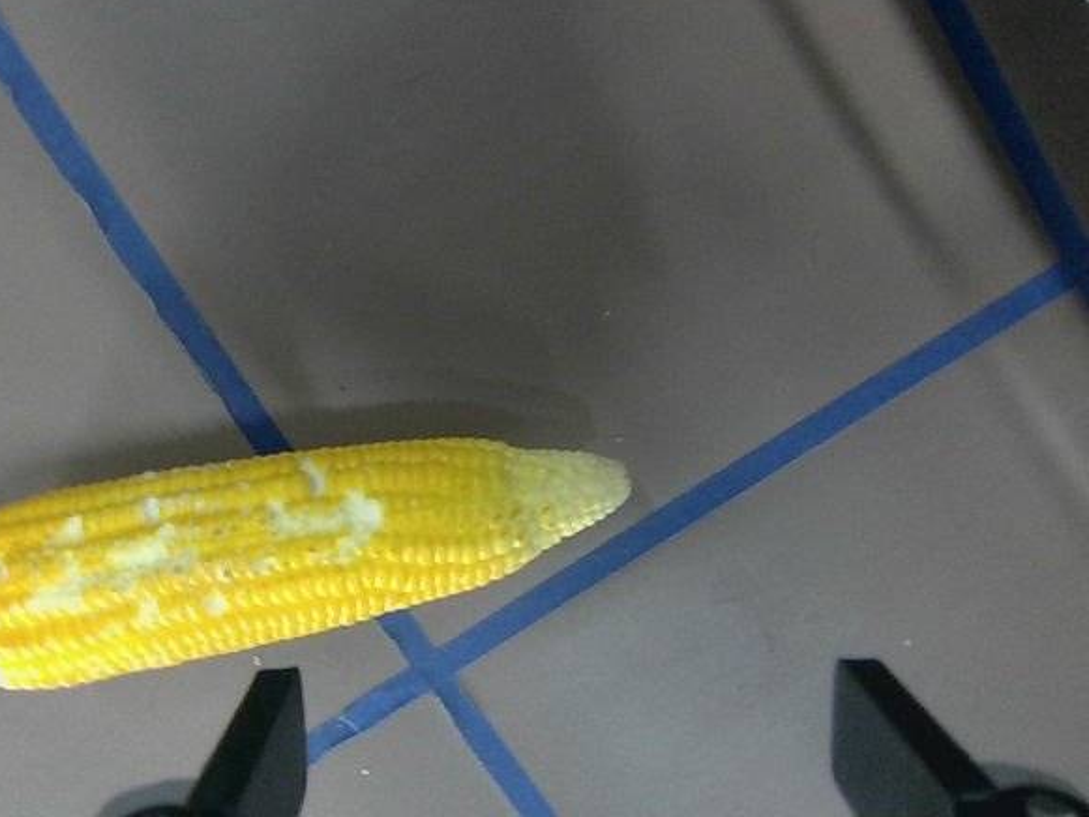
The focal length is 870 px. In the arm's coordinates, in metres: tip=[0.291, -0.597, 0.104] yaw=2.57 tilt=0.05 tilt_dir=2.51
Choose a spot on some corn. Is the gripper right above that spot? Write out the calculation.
Corn: at (267, 546)
Where the gripper would land: (529, 553)
Error right in the image ≈ -0.069 m
Error up in the image ≈ 0.007 m
Image right, in the arm's axes = (cos(yaw), sin(yaw)) = (cos(2.57), sin(2.57)) = (-0.841, 0.541)
Image up, in the arm's axes = (-sin(yaw), cos(yaw)) = (-0.541, -0.841)
Move = error right × image right + error up × image up = -0.069 × (-0.841, 0.541) + 0.007 × (-0.541, -0.841) = (0.054, -0.043) m
Goal = tip + move = (0.291, -0.597) + (0.054, -0.043) = (0.345, -0.640) m
Distance to move = √(0.054² + (-0.043)²) = 0.069 m
Lined up (within 0.02 m)? 0.069 ≥ 0.02, so no
